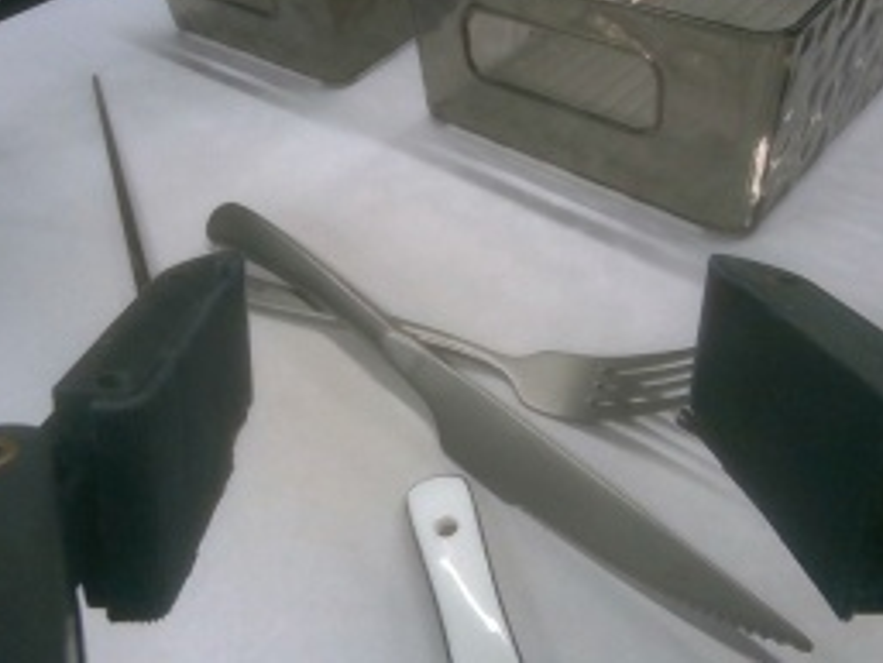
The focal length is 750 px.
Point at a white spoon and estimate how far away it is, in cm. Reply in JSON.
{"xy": [455, 561], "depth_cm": 17.9}
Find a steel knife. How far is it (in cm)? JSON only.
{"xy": [503, 448], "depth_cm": 20.8}
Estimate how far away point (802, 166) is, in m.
0.262
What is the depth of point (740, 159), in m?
0.232
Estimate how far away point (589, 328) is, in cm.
23.6
